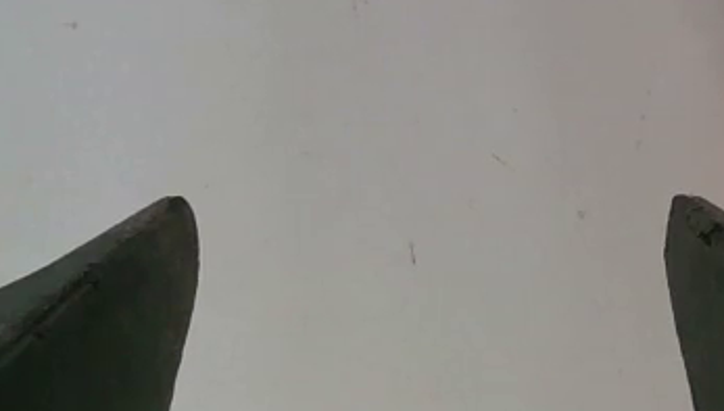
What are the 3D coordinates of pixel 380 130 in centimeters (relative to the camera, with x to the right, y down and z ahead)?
(0.9, -3.5, 40.5)

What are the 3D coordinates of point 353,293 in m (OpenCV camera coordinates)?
(-0.003, 0.037, 0.399)

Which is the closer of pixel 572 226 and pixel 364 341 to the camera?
pixel 364 341

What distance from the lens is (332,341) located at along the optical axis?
394mm

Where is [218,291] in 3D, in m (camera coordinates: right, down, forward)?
(-0.056, 0.033, 0.369)

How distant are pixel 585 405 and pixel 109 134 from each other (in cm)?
27.3

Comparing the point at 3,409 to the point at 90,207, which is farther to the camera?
the point at 90,207

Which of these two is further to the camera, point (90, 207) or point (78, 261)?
point (90, 207)

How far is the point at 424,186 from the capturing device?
417 millimetres

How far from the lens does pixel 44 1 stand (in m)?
0.336

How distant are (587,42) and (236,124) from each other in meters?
0.204

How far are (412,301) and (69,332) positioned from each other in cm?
31.7

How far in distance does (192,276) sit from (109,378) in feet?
0.128

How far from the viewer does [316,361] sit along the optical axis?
1.281ft

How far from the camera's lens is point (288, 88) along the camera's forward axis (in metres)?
0.384

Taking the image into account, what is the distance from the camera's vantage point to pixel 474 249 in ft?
1.414

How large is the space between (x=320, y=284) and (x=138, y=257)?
26.9 centimetres

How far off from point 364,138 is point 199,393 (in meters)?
0.126

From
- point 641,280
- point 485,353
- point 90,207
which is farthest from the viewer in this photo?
point 641,280

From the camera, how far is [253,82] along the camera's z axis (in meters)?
0.376

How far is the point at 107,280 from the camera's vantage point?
0.113 m

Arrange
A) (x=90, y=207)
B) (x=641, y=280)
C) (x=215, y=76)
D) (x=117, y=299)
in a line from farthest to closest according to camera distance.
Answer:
(x=641, y=280) > (x=215, y=76) > (x=90, y=207) > (x=117, y=299)

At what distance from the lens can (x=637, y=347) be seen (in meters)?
0.484
